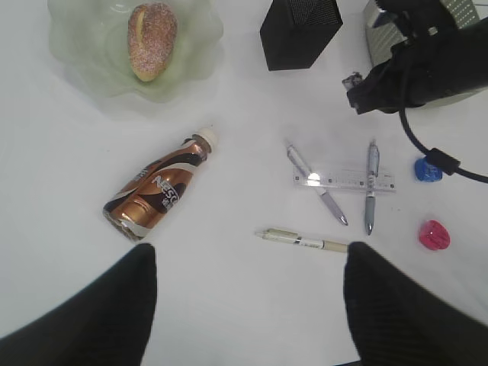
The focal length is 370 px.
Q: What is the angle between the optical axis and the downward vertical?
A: 20 deg.
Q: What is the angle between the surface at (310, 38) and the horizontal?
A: 89 deg.
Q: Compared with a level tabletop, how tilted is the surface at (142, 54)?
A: 38 deg.
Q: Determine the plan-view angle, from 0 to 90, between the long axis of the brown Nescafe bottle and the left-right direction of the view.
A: 51 deg.
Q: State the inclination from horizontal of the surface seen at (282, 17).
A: 89 deg.
